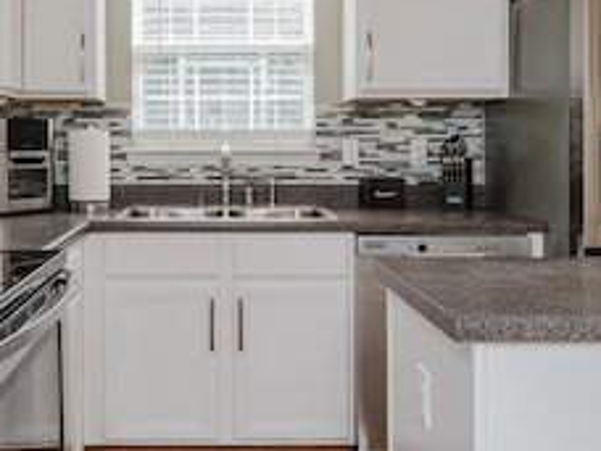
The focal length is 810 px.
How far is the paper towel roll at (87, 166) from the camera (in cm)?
327.5
